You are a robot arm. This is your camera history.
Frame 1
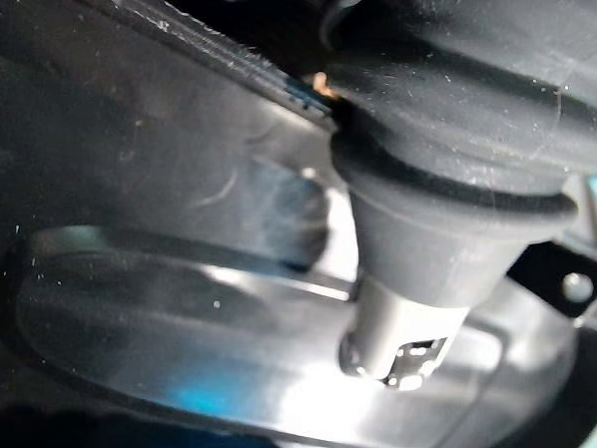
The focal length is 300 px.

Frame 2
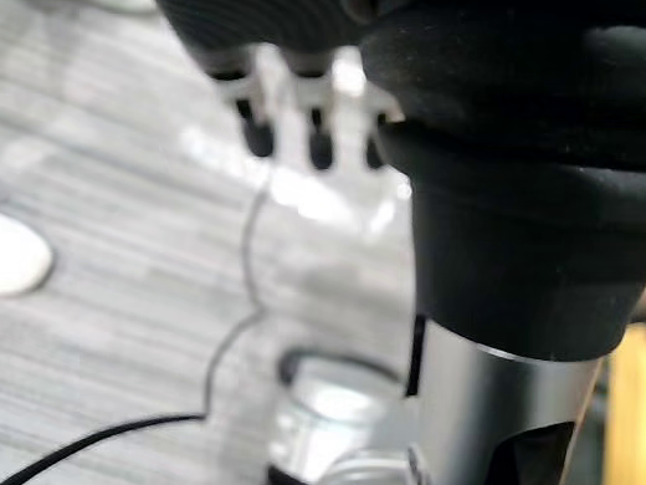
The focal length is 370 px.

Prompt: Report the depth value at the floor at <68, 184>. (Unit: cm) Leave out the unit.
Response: 54.7

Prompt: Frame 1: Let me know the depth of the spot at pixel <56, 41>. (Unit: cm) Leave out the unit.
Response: 9.3

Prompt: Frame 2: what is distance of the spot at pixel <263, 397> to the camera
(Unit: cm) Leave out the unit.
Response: 50.3

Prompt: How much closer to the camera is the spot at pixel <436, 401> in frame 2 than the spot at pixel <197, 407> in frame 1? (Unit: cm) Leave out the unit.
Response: 6.1

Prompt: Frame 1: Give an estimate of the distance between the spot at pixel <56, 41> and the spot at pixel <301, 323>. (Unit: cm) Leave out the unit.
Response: 13.3

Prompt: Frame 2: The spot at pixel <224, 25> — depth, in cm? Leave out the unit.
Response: 8.2

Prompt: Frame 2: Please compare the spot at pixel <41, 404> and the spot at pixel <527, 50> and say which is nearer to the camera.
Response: spot at pixel <527, 50>

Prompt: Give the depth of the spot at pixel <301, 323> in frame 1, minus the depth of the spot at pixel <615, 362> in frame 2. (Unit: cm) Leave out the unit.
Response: -32.5

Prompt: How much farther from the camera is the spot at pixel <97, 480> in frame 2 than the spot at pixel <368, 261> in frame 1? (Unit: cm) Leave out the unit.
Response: 35.1

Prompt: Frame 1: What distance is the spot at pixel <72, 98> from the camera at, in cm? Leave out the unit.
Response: 10.0

